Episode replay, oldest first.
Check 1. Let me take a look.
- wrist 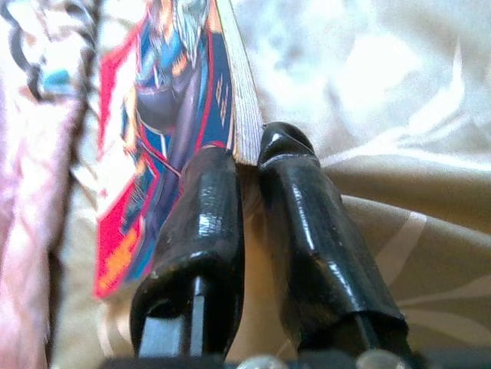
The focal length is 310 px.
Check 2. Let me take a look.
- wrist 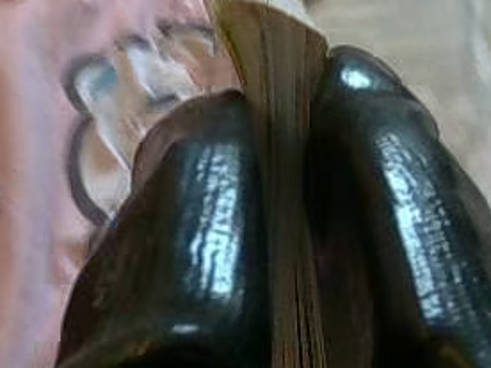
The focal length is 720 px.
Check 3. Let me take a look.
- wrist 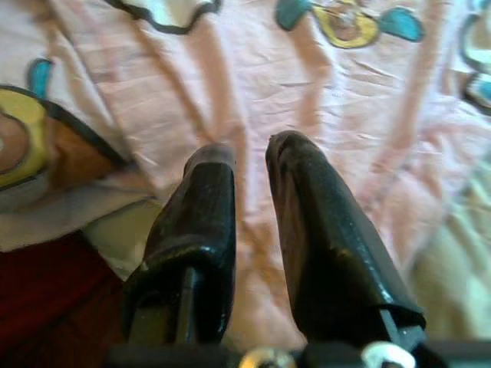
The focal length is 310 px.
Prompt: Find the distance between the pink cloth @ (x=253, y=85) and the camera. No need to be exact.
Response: roughly 24 cm

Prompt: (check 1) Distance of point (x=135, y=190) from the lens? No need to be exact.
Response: roughly 18 cm

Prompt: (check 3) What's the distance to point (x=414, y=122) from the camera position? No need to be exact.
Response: roughly 25 cm

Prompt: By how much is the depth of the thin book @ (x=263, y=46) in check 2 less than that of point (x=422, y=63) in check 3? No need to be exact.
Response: 19 cm

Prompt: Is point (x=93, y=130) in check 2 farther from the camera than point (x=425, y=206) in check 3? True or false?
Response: true

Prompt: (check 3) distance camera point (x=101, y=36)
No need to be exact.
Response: roughly 23 cm

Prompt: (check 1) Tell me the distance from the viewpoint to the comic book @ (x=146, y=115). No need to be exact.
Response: roughly 19 cm

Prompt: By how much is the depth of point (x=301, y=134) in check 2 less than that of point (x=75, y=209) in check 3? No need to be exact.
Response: 17 cm

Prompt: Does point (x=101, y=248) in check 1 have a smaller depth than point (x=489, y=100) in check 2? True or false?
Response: true

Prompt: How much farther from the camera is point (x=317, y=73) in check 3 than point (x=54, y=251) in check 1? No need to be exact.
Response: 6 cm

